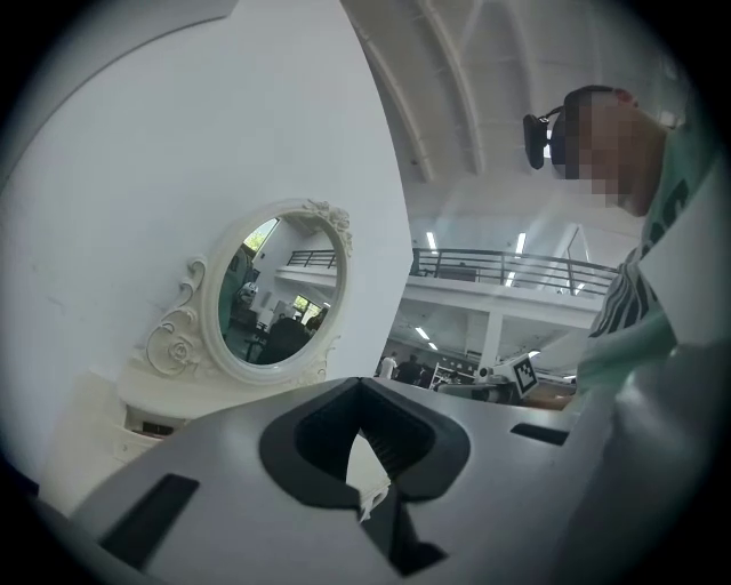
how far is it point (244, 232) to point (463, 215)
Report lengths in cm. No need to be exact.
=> My estimate is 543 centimetres.
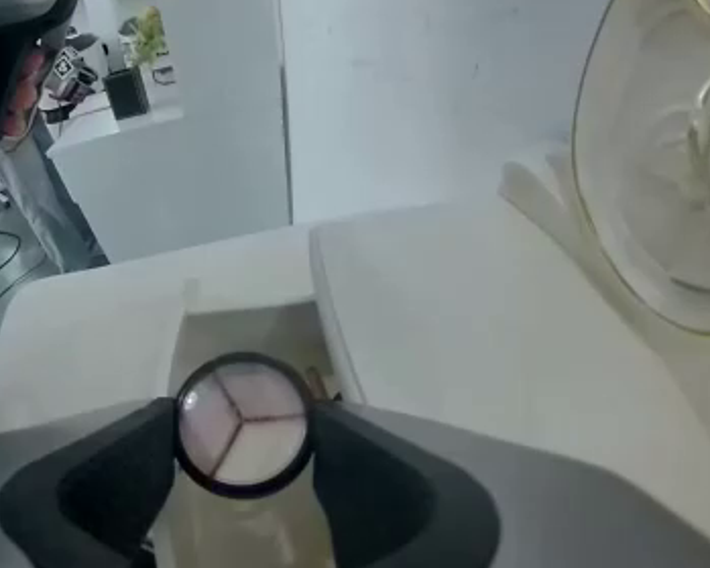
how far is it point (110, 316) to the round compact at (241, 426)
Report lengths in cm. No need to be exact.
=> My estimate is 19 centimetres.
